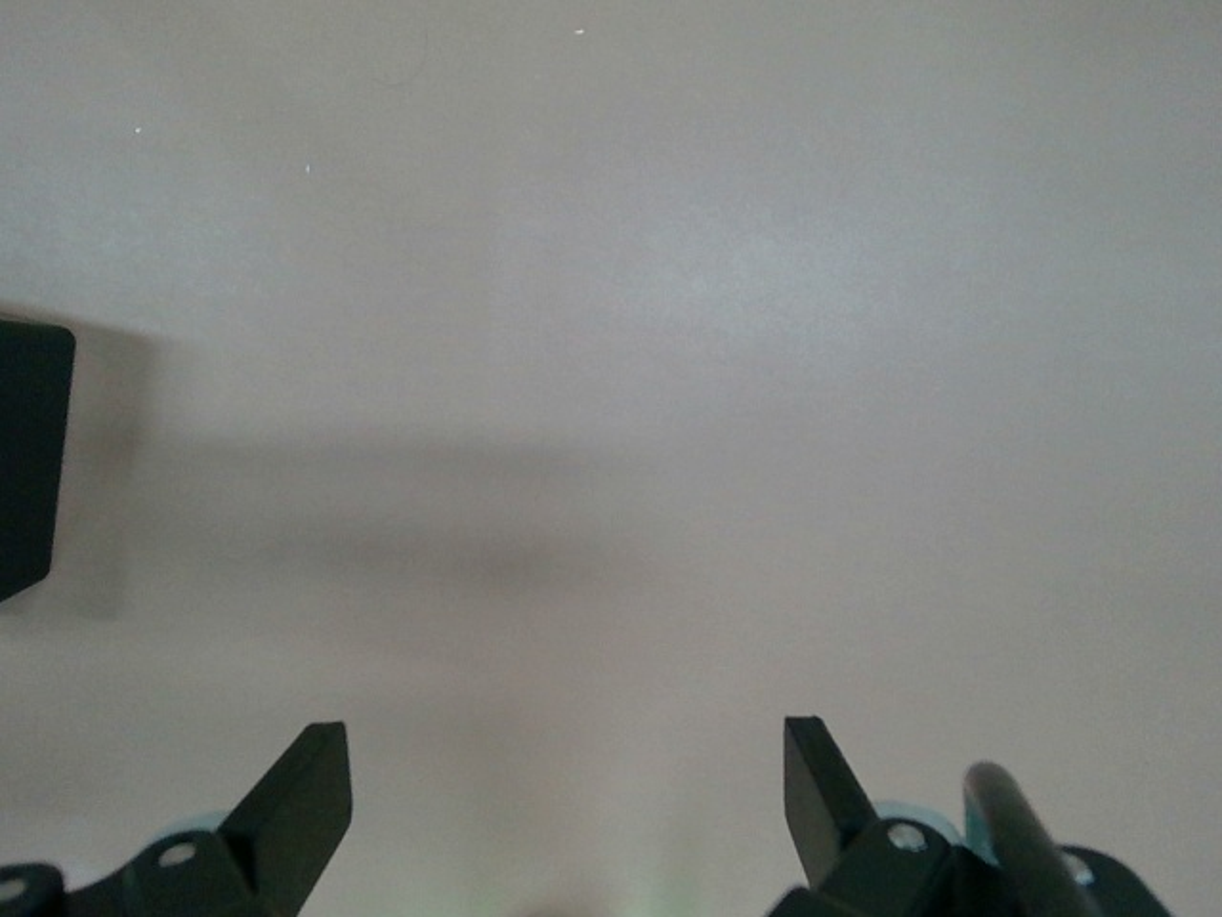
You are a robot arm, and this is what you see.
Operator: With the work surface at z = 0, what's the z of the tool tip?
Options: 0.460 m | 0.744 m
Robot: 0.460 m
